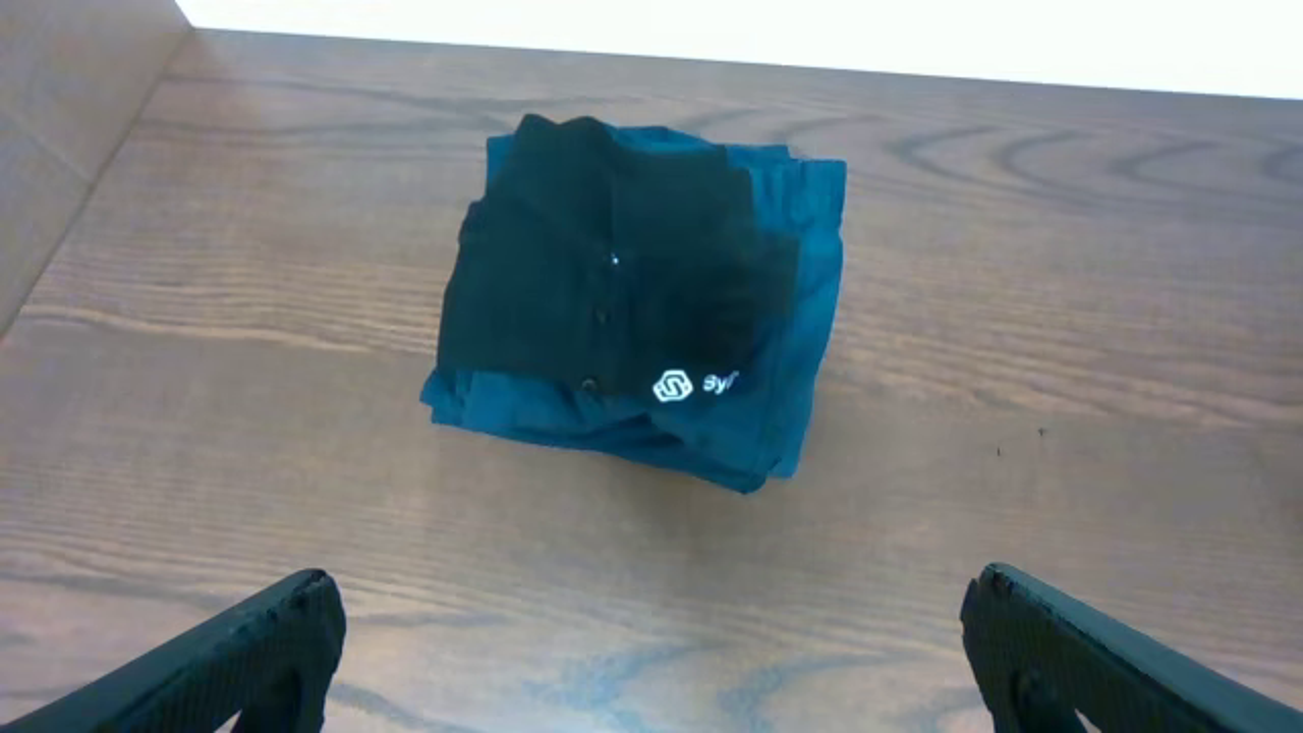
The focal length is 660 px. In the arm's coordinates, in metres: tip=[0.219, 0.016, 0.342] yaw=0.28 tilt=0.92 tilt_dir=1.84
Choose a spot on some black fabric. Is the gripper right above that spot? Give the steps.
Black fabric: pixel (621, 282)
Going straight down, the gripper lands at: (643, 677)
Error right in the picture: about -0.017 m
Error up in the picture: about 0.221 m
Picture right, in the arm's axes = (cos(yaw), sin(yaw)) = (cos(0.28), sin(0.28)) = (0.961, 0.276)
Picture up, in the arm's axes = (-sin(yaw), cos(yaw)) = (-0.276, 0.961)
Move = error right * picture right + error up * picture up = -0.017 * (0.961, 0.276) + 0.221 * (-0.276, 0.961) = (-0.077, 0.208) m
New position = tip + move = (0.219, 0.016) + (-0.077, 0.208) = (0.142, 0.224) m
Length of the move = sqrt((-0.077)^2 + 0.208^2) = 0.222 m
Lined up (within 0.02 m)? 0.222 >= 0.02, so no
